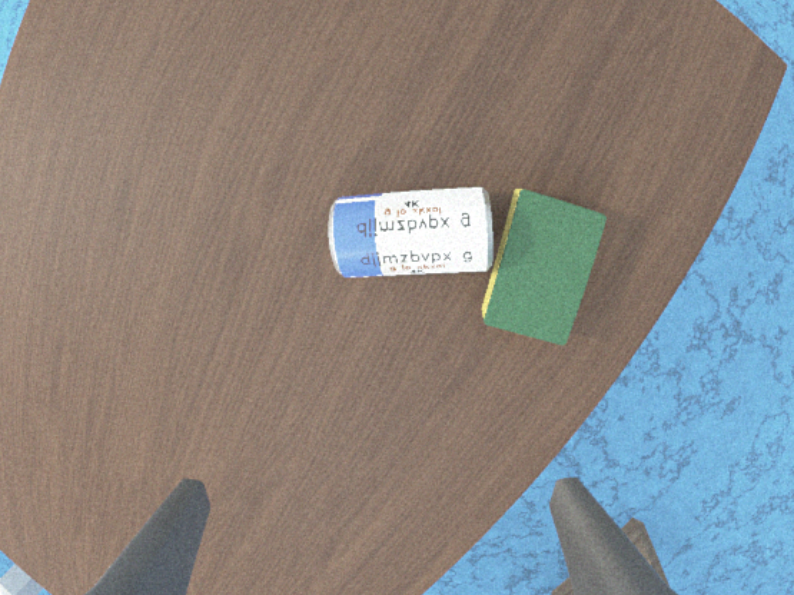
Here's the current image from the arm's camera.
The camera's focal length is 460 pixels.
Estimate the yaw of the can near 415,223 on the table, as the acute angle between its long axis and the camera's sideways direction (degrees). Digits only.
4
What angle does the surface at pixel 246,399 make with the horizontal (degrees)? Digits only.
0
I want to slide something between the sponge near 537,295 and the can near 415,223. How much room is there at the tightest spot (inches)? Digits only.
0.3
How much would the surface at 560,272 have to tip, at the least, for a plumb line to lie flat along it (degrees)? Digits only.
90
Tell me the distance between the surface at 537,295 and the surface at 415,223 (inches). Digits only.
4.5
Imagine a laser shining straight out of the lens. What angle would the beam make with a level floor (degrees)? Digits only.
74
